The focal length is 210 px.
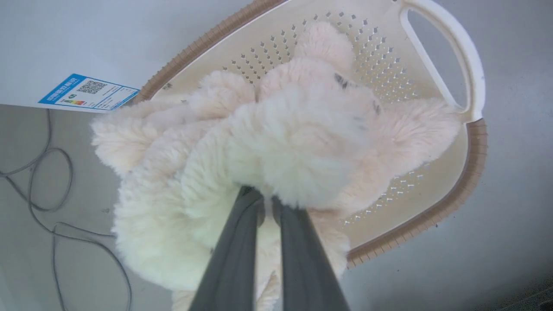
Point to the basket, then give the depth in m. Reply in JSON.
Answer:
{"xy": [474, 164], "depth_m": 0.166}

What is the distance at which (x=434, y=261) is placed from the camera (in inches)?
12.17

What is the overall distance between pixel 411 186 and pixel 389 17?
162 mm

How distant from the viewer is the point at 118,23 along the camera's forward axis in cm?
21.2

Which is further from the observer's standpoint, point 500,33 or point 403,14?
point 500,33

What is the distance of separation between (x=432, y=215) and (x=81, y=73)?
0.406 meters

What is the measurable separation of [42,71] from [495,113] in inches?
22.95

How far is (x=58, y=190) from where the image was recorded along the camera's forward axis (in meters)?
0.458

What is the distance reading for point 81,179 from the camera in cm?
44.6

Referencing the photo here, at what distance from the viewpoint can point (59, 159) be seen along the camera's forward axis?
0.456m

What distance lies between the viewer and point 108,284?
0.414 meters

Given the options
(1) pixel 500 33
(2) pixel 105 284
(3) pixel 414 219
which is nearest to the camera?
(3) pixel 414 219

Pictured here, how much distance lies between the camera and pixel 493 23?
28.6 centimetres

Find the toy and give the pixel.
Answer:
(298,142)

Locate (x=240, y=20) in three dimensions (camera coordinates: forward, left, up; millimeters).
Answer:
(195, 30, 122)

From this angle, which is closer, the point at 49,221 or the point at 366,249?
the point at 366,249

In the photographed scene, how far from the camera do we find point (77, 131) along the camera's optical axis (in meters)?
0.440

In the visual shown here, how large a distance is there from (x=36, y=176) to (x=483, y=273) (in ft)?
2.939

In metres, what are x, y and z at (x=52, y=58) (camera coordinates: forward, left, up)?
(0.213, 0.234, 0.099)
